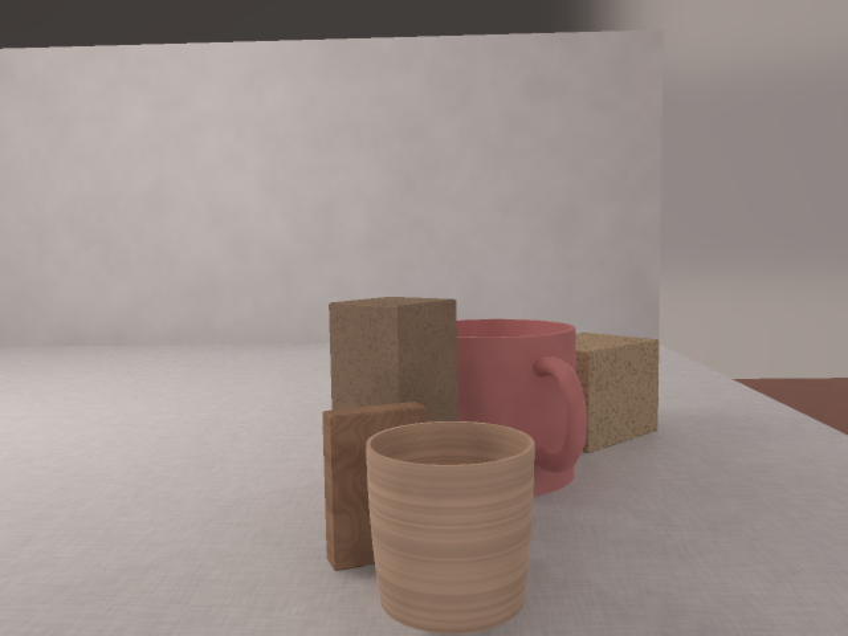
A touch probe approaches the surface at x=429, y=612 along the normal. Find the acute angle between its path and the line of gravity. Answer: 83 degrees
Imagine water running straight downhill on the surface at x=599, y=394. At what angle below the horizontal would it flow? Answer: 90 degrees
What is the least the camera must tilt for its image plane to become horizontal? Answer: 84 degrees
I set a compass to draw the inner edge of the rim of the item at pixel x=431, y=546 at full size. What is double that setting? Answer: 6 cm
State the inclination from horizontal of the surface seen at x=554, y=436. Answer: 90 degrees
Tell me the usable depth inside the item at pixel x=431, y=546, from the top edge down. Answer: 6 cm
